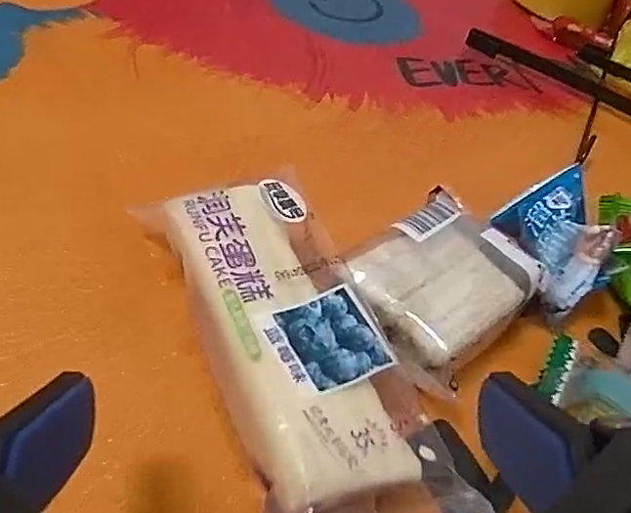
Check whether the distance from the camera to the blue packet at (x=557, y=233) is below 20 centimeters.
no
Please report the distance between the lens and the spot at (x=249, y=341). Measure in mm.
202 millimeters
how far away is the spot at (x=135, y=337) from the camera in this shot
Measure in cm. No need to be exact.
23 centimeters
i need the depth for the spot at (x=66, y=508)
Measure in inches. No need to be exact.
7 inches
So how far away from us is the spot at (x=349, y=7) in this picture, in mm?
427 millimeters
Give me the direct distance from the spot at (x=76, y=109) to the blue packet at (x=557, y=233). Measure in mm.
206 millimeters
